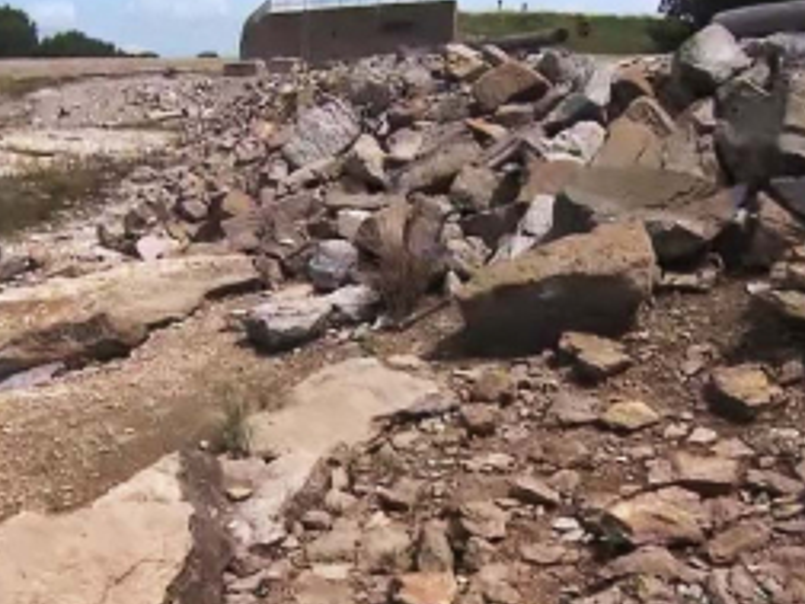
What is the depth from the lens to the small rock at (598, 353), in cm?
455.1
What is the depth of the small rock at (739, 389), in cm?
408.2
